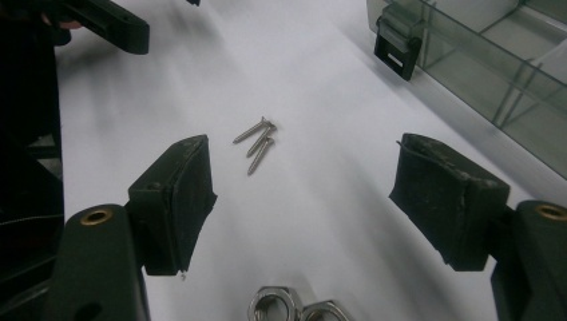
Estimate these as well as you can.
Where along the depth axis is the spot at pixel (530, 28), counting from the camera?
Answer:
Approx. 5.8 in
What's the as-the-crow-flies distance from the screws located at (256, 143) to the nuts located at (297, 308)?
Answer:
Approx. 3.5 in
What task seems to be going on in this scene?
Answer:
A gripper is being used to pick up or sort small metal hardware on a white surface.
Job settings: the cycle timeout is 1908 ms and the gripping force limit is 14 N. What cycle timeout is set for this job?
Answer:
1908 ms
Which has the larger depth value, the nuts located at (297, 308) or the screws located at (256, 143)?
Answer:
The screws
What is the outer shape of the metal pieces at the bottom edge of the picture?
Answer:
Hexagonal
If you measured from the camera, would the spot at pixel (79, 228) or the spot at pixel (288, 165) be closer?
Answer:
The spot at pixel (79, 228)
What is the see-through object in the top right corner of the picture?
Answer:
A clear plastic case
